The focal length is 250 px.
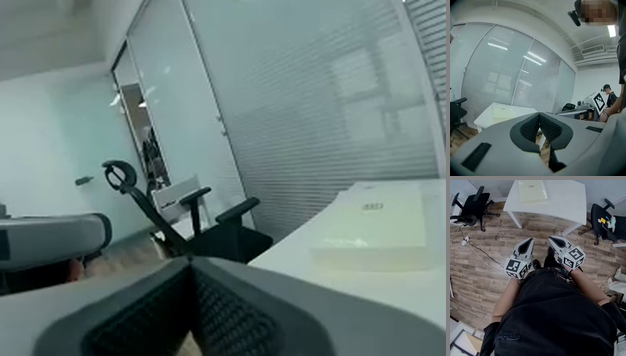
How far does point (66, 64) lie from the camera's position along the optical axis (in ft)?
8.09

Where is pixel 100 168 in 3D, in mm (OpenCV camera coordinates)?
(-1407, -82, 2686)

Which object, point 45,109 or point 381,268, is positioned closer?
point 381,268

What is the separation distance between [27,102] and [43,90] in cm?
23.7

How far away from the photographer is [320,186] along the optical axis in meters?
1.08

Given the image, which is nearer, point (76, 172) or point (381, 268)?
point (381, 268)

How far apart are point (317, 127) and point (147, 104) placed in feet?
5.49

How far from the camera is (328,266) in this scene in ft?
1.81

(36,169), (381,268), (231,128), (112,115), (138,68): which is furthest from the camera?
(112,115)

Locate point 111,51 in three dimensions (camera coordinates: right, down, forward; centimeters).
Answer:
(-127.7, -142.2, 240.8)

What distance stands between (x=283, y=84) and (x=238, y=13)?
42.2 centimetres

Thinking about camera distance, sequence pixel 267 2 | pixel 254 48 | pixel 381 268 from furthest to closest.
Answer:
1. pixel 254 48
2. pixel 267 2
3. pixel 381 268

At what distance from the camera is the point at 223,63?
122.6cm

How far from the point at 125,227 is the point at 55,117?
1.54 m

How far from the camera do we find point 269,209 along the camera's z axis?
138.7 cm

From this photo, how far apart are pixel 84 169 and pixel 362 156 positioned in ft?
8.88

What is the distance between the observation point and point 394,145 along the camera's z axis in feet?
2.52

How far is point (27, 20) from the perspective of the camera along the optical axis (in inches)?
85.13

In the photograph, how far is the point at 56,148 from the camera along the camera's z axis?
2.44m

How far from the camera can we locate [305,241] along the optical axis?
677 mm

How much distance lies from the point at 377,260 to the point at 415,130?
470 mm

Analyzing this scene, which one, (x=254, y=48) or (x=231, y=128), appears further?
(x=231, y=128)

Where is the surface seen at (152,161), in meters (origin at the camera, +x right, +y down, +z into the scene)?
(-0.808, -0.175, 2.769)
